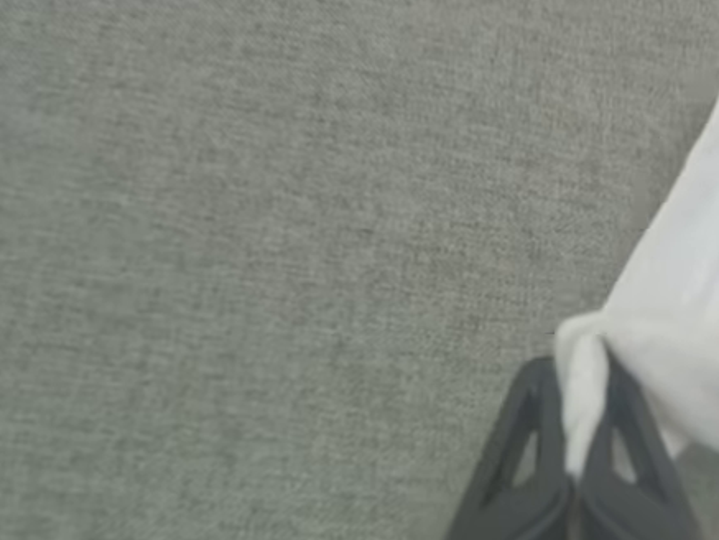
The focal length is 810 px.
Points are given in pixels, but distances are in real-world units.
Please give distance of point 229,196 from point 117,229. approximately 1.9 cm
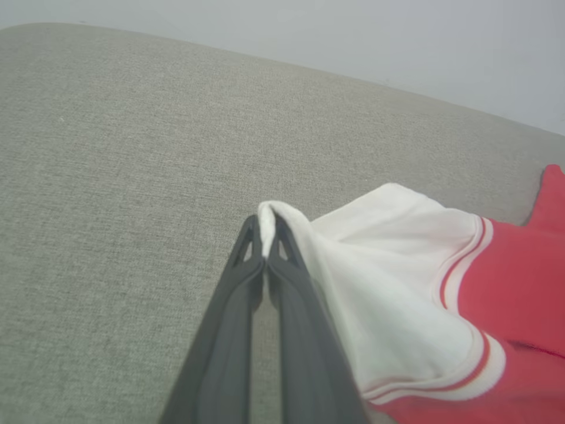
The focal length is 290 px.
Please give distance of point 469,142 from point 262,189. approximately 27.8 cm
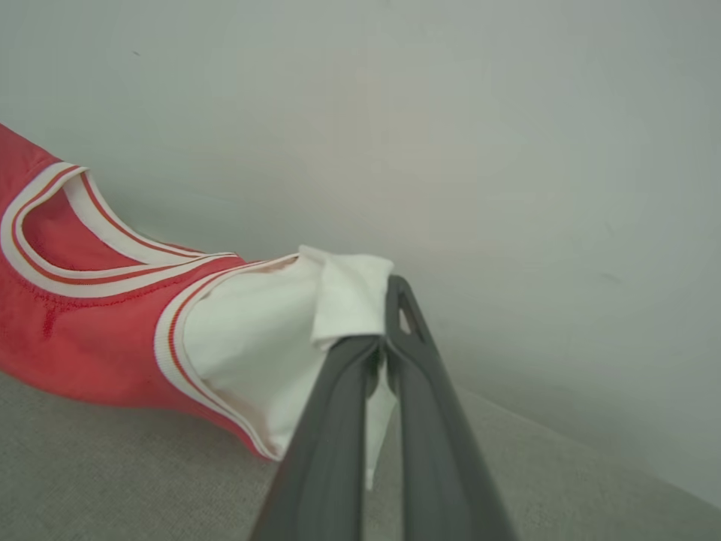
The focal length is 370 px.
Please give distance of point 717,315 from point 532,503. approximately 26.1 cm
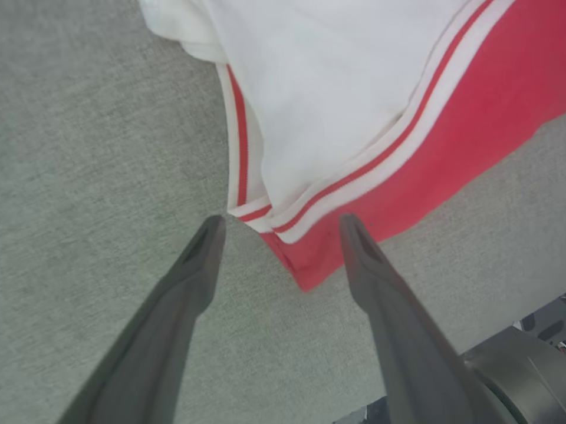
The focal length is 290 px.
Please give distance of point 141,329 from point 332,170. approximately 9.1 cm
